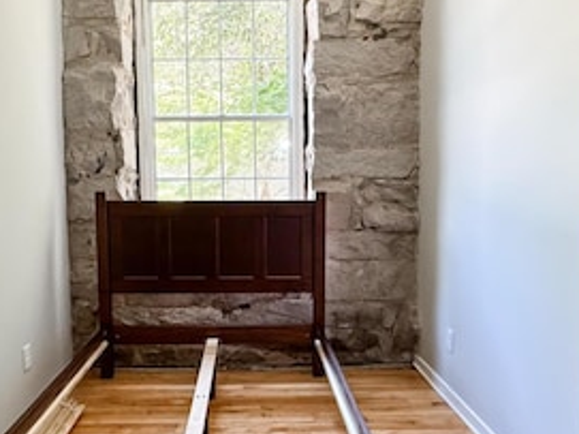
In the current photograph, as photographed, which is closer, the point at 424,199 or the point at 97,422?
the point at 97,422

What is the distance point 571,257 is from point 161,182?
2.76 m

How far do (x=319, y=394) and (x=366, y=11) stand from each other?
229 centimetres

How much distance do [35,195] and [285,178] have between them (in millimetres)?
1639

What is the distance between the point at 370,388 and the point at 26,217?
6.90 feet

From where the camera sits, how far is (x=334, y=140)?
390cm

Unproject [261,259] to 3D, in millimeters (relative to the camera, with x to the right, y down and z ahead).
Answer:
(-170, 255, 3671)

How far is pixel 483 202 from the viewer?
2.91 m

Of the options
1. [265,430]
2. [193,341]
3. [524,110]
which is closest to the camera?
[524,110]

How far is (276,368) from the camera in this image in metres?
3.99

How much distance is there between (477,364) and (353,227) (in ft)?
4.12

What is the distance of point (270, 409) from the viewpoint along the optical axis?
10.5 ft

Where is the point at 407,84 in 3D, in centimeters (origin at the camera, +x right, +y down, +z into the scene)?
(72, -82, 391)

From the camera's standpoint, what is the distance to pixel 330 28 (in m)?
3.84

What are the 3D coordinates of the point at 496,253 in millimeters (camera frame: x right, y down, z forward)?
(901, 161, 2757)

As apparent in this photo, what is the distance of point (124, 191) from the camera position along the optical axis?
3907 millimetres

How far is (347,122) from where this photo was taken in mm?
3897

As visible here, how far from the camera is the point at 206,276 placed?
3.66m

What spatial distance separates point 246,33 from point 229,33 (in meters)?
0.11

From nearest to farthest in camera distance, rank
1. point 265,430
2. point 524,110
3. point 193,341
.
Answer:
point 524,110 < point 265,430 < point 193,341

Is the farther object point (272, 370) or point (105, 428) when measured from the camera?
point (272, 370)

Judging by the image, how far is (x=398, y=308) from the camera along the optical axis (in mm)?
3984

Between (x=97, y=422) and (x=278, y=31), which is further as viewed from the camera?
(x=278, y=31)
